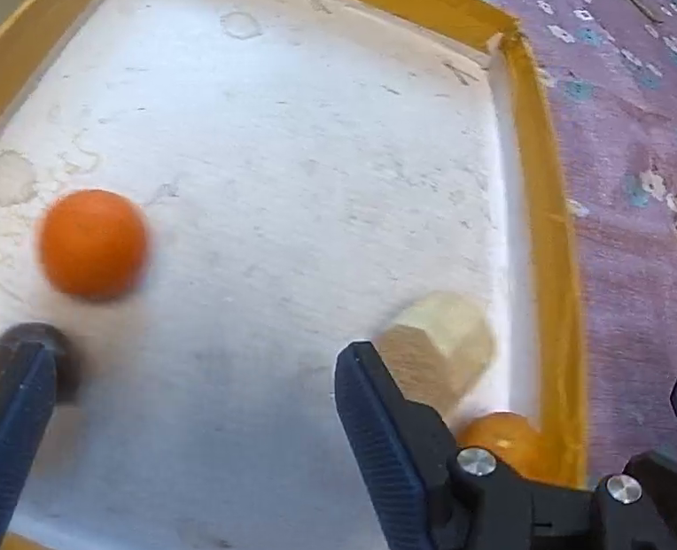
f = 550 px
### Find the distance between the surface at x=219, y=44 and the surface at x=550, y=178. Give it in centimetres.
16.8 centimeters

### Hey, which is nearer the camera, the surface at x=200, y=222 or the dark round fruit? Not visible? Then just say null.
The dark round fruit

